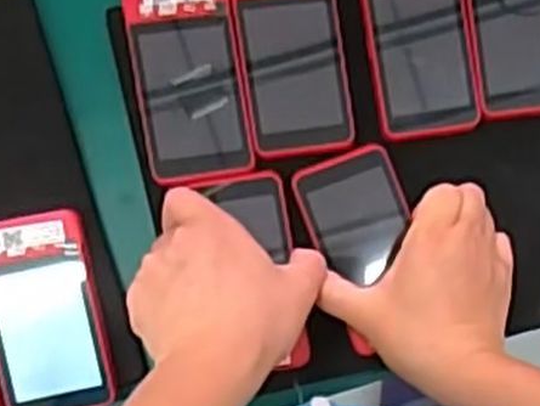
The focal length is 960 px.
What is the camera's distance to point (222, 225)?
1.768ft

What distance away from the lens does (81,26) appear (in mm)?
623

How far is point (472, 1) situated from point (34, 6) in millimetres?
267

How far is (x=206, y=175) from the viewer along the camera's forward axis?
0.59 meters

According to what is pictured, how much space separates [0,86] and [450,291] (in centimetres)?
29.9

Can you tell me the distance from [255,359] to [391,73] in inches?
8.26

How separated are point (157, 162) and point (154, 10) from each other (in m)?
0.09

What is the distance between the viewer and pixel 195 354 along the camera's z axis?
47.2 centimetres

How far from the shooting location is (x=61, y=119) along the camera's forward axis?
2.024ft

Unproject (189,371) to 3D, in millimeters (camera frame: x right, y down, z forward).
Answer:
(-36, 79, 457)

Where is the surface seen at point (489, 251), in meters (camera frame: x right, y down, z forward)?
(0.129, 0.028, 0.548)

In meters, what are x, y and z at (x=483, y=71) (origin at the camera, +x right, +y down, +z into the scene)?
(0.133, -0.082, 0.589)

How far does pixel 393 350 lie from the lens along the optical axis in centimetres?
53.3

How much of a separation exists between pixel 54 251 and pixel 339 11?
22.2 centimetres

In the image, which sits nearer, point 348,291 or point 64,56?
point 348,291

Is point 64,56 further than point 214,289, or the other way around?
point 64,56

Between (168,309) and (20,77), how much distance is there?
0.633ft

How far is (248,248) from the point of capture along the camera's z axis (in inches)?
21.02

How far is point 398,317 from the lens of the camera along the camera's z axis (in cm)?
53.3

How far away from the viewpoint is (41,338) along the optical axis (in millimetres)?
635
